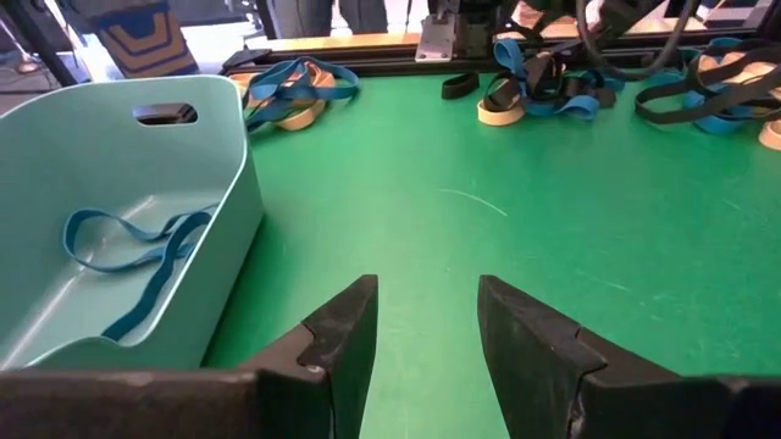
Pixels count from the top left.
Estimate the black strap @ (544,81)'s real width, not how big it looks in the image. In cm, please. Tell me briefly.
The width of the black strap @ (544,81) is 4.2 centimetres.
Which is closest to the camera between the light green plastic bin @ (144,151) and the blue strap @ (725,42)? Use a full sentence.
Of the light green plastic bin @ (144,151) and the blue strap @ (725,42), the one in front from the camera's view is the light green plastic bin.
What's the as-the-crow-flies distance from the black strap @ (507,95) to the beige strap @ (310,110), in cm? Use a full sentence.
Measured in 3D, the distance from the black strap @ (507,95) to the beige strap @ (310,110) is 23.3 centimetres.
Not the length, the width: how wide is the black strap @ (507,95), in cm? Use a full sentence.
A gripper closing on the black strap @ (507,95) needs an opening of about 3.8 centimetres.
